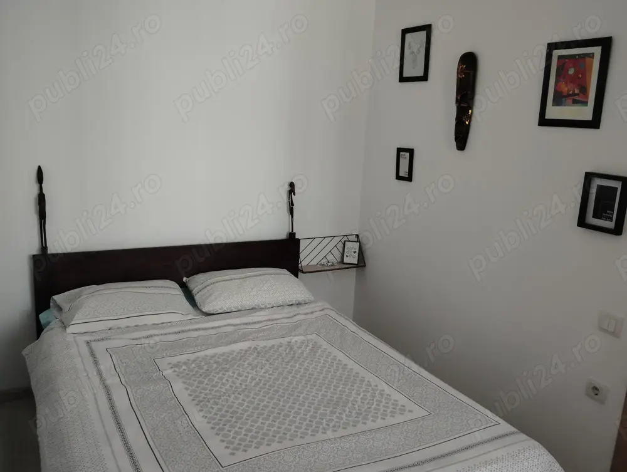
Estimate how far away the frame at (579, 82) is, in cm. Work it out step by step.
Edges: (580, 39), (569, 127)
Physical size ≈ 37.6 cm
Size in the image = √((580 - 569)² + (127 - 39)²) = 89 px
Focal length ≈ 530 px
Distance = focal length · physical size / size in the image = 530 · 37.6 / 89 = 223.9 cm
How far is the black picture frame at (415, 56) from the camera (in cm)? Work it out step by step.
Edges: (416, 26), (413, 82)
Physical size ≈ 33.1 cm
Size in the image = √((416 - 413)² + (82 - 26)²) = 56 px
Distance = focal length · physical size / size in the image = 530 · 33.1 / 56 = 313.3 cm
